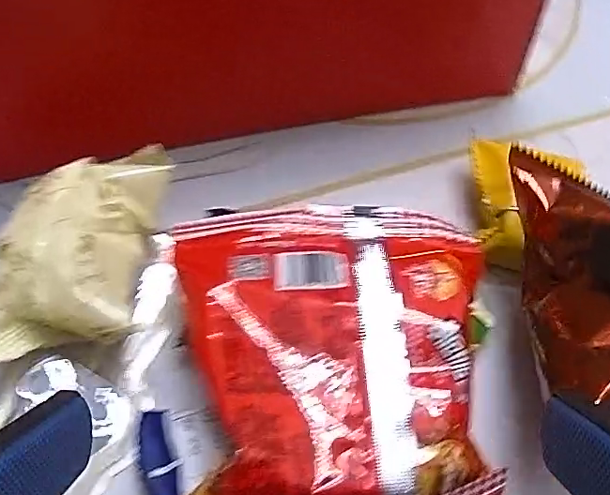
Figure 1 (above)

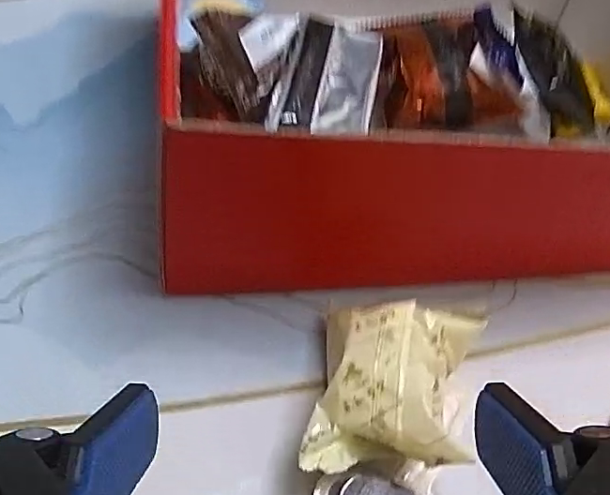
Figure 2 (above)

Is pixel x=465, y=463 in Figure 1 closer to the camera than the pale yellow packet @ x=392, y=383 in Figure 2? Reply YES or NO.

YES.

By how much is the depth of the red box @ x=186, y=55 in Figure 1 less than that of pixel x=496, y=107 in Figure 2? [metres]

0.094 m.

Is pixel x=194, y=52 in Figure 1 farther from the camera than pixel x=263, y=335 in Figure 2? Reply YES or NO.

NO.

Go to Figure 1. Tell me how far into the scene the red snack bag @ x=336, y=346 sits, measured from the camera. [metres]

~0.208 m.

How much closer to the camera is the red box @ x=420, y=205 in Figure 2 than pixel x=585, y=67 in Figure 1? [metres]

0.062 m.

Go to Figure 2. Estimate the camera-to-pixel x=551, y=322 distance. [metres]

~0.329 m.

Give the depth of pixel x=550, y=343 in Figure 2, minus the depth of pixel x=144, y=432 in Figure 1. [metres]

0.102 m.

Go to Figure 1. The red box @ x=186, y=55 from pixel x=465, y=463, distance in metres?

~0.175 m.

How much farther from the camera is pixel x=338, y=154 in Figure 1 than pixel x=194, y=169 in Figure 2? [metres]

0.064 m.

